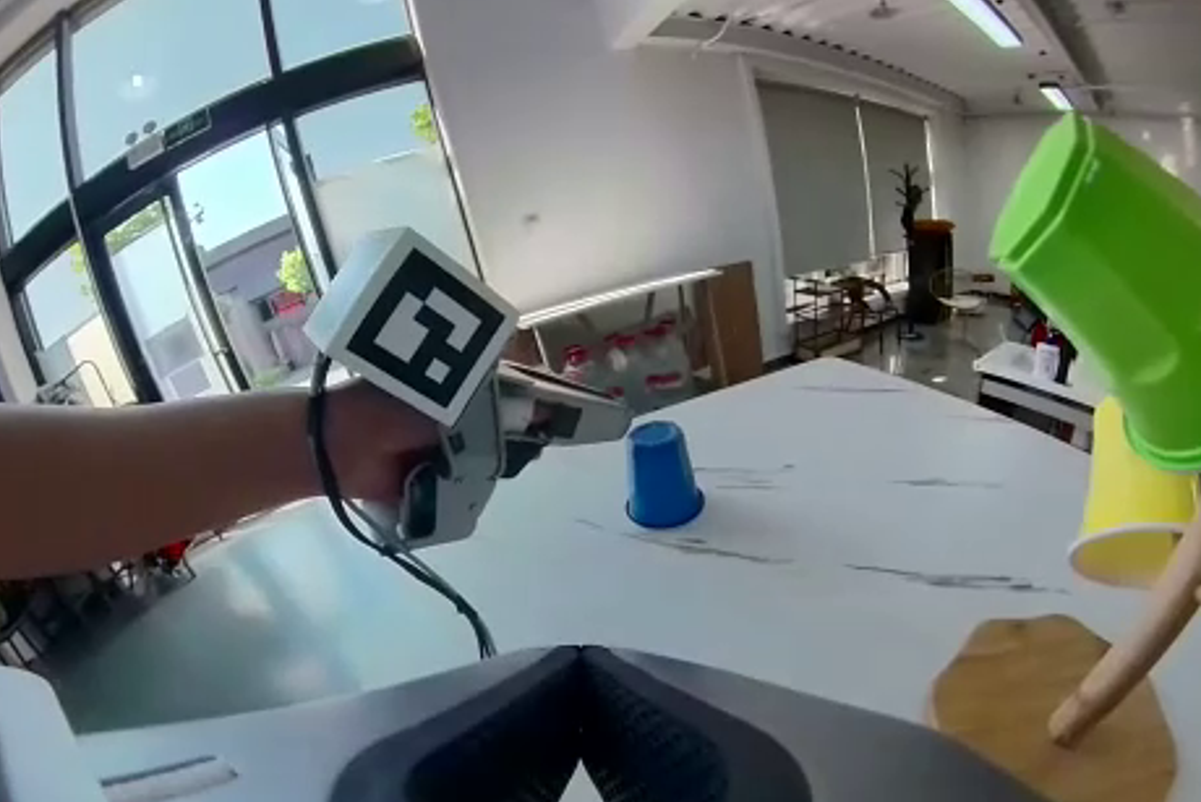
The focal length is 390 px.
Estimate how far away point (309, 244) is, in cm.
211.8
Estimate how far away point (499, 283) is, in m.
2.43
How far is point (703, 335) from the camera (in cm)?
283.1
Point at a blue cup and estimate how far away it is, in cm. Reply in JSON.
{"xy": [661, 474], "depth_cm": 32.6}
